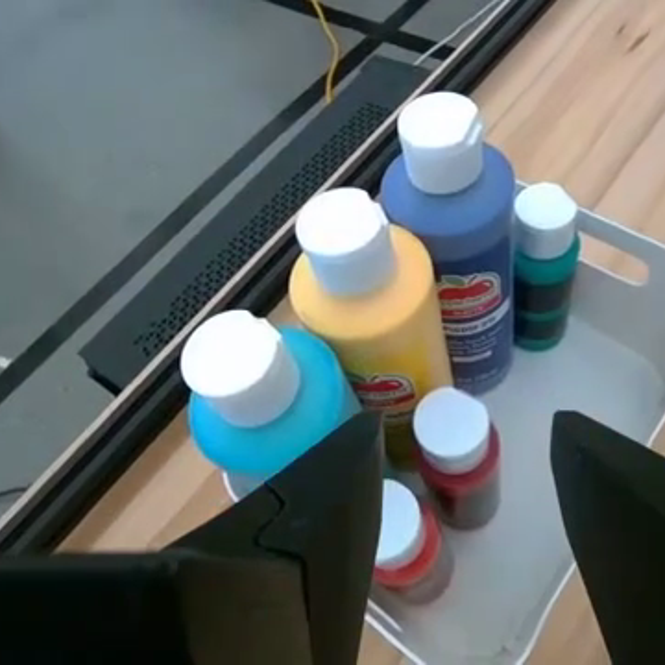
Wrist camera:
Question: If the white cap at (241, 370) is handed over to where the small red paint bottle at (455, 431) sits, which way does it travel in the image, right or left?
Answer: Right

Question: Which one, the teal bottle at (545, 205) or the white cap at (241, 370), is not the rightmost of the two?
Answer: The white cap

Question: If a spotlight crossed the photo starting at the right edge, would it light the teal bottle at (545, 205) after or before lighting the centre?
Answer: Before

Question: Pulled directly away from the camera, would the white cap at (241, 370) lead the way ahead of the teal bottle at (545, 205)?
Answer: No

